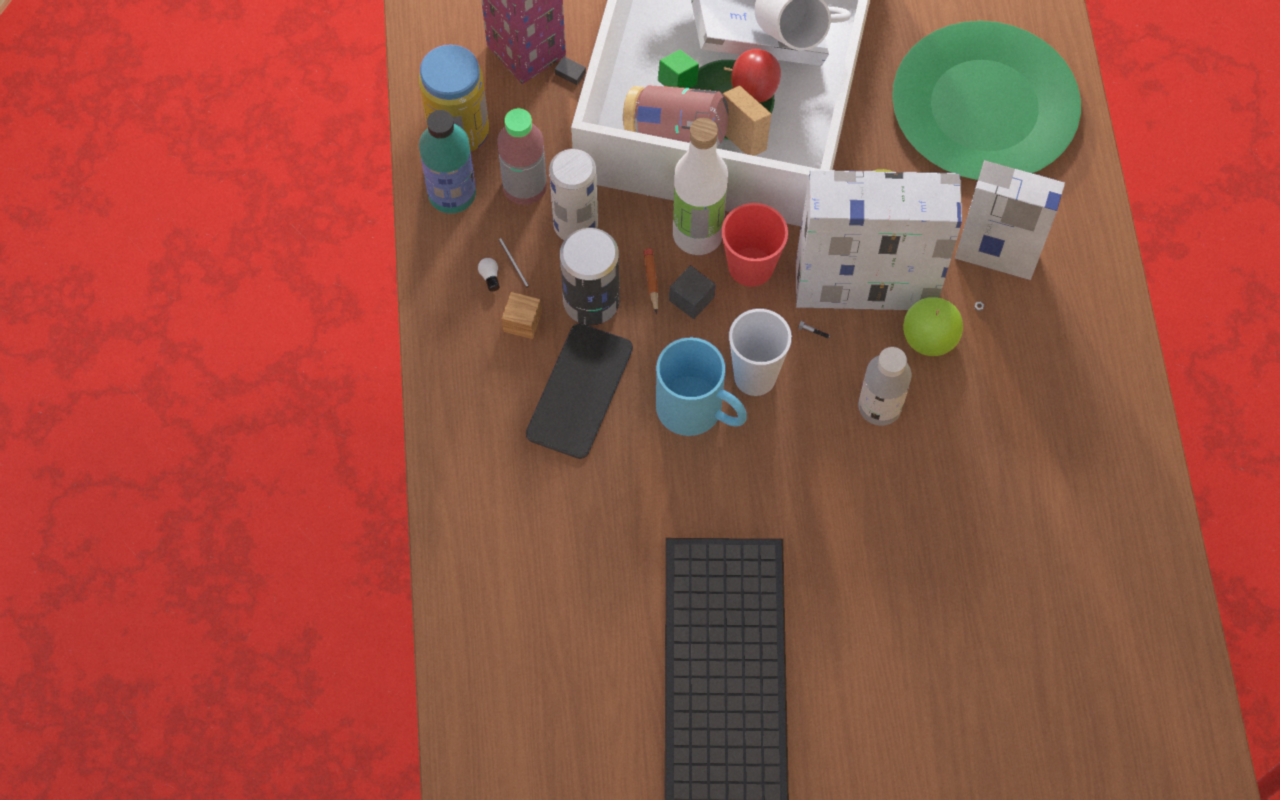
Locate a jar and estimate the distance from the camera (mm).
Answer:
(455,90), 2307 mm

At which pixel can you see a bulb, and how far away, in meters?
[489, 273], 2.340 meters

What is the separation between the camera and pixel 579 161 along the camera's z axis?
227.0 centimetres

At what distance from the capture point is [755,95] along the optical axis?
2.38 metres

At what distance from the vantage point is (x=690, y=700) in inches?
84.11

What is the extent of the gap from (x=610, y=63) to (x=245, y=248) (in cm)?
117.2

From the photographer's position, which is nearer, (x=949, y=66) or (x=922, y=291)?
(x=922, y=291)

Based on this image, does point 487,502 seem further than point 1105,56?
No

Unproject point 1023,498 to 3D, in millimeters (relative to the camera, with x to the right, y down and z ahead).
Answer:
(430, 111, 2246)

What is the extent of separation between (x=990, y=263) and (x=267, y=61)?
1.68 meters

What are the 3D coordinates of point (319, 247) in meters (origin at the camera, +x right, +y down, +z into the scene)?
(-0.546, -0.260, 3.411)

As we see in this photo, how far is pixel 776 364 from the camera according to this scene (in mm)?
2212

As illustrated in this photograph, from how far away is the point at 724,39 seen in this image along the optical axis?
2.39m

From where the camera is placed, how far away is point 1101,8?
11.850 ft

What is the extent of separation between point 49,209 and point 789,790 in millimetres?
1921

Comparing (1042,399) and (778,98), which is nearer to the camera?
(1042,399)

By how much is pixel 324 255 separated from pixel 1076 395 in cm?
153.6

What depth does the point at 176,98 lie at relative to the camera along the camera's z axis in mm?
3533

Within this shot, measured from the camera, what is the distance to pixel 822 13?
2361mm
